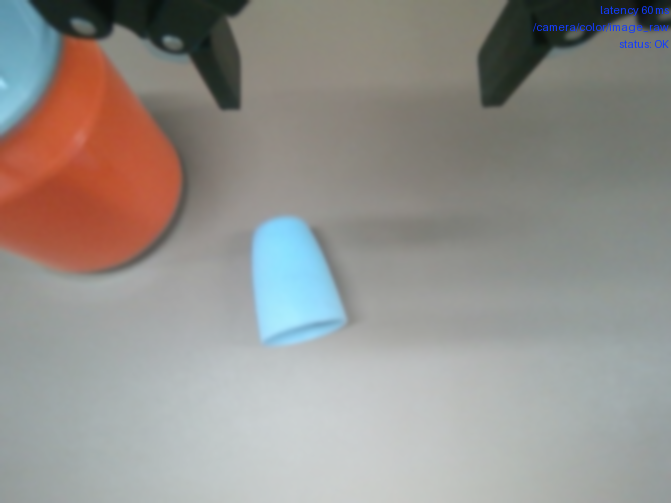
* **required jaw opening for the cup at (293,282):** 0.070 meters
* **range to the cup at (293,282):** 0.342 meters
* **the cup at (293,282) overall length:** 0.119 meters
